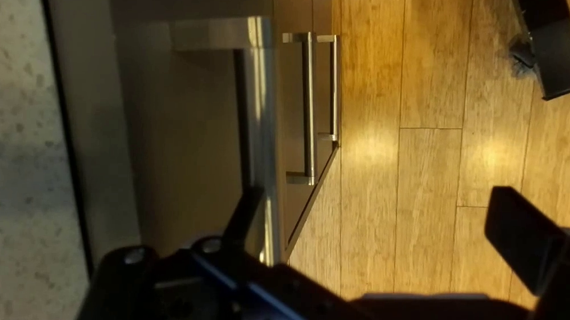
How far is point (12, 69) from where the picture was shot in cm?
10.8

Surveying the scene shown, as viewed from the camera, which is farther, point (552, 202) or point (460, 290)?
point (460, 290)

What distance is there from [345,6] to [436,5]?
0.191 m

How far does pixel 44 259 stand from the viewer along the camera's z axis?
12.2 cm

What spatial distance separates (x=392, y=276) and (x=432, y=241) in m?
0.135

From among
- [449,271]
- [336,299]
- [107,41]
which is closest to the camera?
[336,299]

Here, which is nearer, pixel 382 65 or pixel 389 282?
pixel 382 65

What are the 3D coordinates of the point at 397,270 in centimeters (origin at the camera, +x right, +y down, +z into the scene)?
(27.8, 27.2, 103.2)

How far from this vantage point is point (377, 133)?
96.0cm

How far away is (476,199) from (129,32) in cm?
96.0

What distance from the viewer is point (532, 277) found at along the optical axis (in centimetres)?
13.0

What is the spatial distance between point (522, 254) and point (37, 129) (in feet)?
0.497

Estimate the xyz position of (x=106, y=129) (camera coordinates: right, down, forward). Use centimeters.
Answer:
(-5.5, -0.9, 13.1)

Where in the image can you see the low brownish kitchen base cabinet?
(292, 9)

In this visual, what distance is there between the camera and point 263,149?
6.04 inches

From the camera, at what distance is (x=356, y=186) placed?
1000 millimetres

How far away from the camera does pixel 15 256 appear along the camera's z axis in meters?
0.112

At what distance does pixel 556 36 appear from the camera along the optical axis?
737mm
